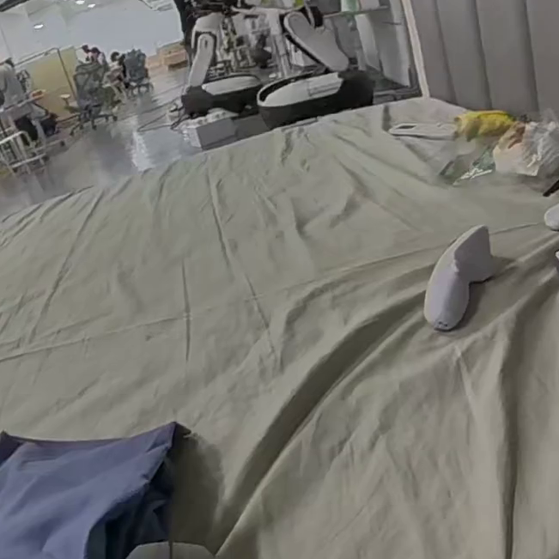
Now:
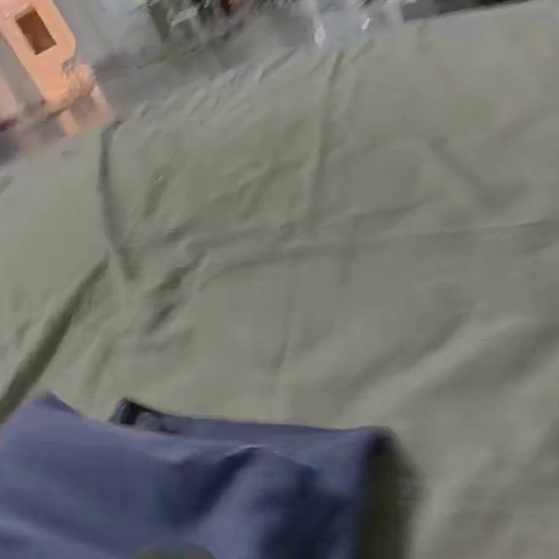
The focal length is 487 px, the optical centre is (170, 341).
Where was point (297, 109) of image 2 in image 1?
[50, 252]
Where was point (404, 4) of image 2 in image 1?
[203, 125]
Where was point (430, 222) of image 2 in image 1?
[93, 329]
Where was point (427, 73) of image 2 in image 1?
[142, 217]
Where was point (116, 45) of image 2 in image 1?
out of view
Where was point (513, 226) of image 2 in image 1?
[138, 325]
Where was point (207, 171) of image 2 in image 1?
out of view
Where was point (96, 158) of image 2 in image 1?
out of view
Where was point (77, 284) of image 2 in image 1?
out of view
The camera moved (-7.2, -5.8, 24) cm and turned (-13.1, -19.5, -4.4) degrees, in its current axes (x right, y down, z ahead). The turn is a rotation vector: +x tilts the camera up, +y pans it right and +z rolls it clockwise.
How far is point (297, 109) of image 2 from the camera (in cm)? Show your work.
Same point in image 1: (50, 252)
Lens distortion: too large to triangulate
Estimated depth ≈ 56.8 cm
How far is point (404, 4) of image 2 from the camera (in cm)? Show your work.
Same point in image 1: (203, 125)
Lens distortion: too large to triangulate
Estimated depth ≈ 238.2 cm
